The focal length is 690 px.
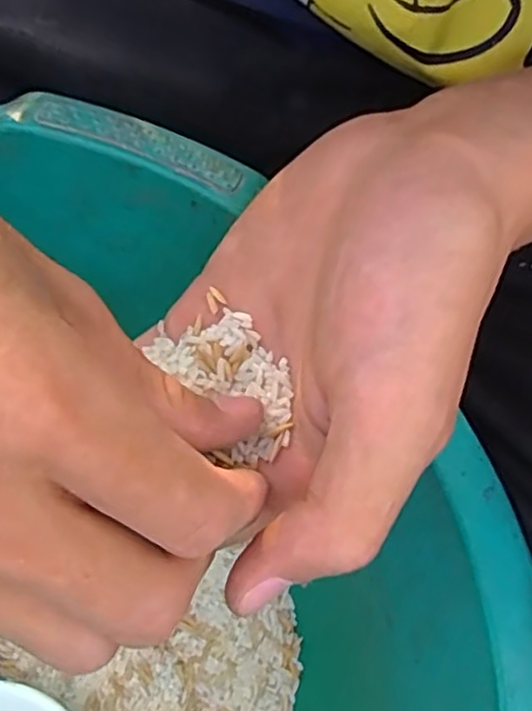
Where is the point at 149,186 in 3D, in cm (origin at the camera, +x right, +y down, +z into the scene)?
(-4.1, -5.8, 24.2)

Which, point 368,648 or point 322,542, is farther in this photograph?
point 368,648

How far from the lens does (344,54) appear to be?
0.30 m

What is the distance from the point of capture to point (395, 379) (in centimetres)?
14.3

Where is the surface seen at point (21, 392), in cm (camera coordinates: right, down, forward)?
(-3.8, 0.6, 10.4)

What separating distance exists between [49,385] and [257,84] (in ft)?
0.80

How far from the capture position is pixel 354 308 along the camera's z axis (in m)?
0.15

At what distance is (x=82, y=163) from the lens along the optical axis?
242 millimetres

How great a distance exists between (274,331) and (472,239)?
6.0 centimetres

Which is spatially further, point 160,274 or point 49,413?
point 160,274

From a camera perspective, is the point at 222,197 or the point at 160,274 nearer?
the point at 222,197

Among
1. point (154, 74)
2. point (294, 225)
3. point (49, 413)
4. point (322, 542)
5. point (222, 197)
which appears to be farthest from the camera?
point (154, 74)

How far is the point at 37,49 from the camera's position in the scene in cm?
31.3

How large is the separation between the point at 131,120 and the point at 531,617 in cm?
20.0

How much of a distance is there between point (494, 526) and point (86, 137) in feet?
0.59

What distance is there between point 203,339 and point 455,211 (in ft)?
0.24

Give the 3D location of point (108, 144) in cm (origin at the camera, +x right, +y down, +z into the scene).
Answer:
(-5.4, -7.1, 23.9)

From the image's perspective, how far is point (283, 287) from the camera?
19.1 centimetres

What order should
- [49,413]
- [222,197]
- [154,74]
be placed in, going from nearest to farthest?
1. [49,413]
2. [222,197]
3. [154,74]

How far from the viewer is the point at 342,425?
0.15 metres

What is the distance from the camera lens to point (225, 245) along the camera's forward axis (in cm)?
20.5

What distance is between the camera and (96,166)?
0.24 m

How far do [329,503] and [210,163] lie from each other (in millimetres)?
139
